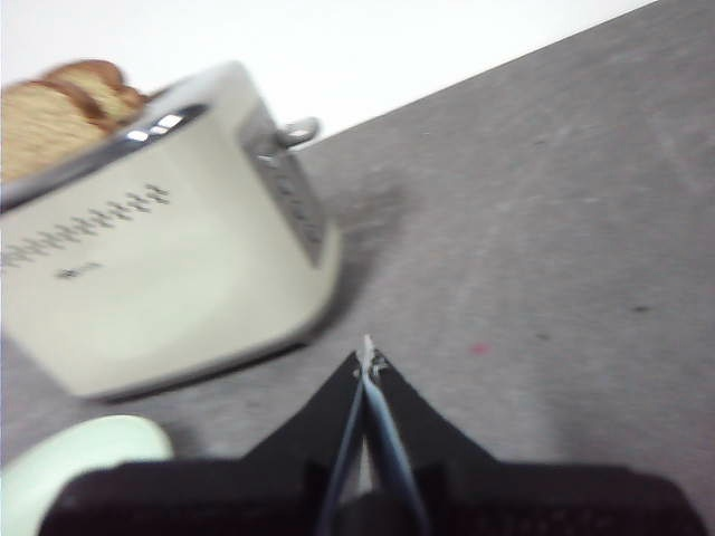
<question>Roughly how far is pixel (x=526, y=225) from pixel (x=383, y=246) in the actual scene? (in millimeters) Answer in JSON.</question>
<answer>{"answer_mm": 124}</answer>
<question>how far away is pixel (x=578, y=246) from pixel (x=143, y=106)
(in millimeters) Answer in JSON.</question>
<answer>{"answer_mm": 311}</answer>
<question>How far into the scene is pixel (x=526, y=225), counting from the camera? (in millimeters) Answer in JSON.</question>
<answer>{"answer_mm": 378}</answer>
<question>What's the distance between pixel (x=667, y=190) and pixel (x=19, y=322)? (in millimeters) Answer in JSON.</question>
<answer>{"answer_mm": 460}</answer>
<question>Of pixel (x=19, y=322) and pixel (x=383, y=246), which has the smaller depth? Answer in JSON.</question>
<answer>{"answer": "pixel (x=19, y=322)"}</answer>
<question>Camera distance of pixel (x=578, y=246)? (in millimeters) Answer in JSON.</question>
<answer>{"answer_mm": 335}</answer>
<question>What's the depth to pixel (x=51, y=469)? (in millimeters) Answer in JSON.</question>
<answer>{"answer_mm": 359}</answer>
